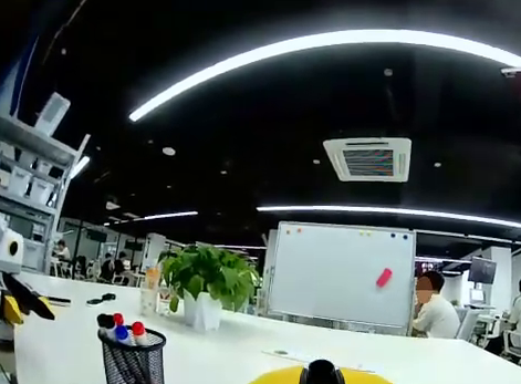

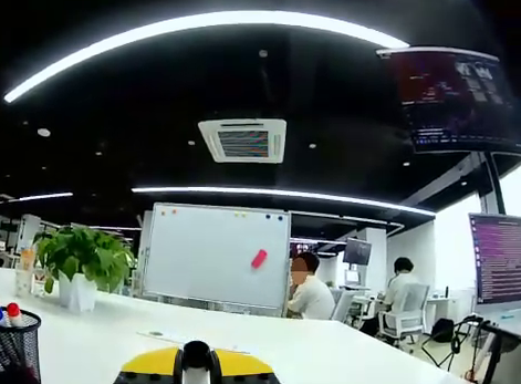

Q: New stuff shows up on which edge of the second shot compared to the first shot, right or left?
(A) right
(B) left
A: (A)
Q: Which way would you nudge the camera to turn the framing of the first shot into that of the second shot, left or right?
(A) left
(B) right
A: (B)
